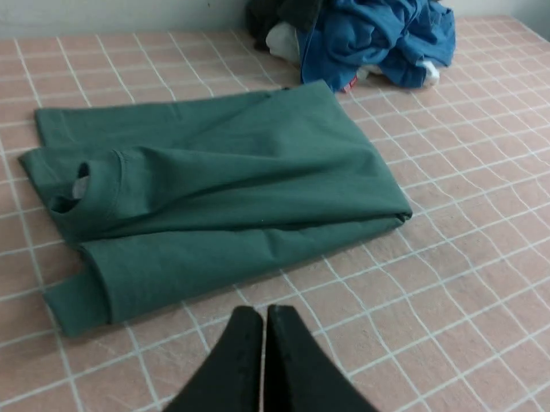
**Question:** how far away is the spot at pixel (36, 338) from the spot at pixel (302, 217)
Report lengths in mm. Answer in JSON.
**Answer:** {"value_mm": 245}

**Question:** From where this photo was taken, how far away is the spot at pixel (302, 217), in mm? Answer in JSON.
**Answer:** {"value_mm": 485}

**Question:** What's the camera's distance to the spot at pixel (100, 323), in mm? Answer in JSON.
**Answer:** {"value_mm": 374}

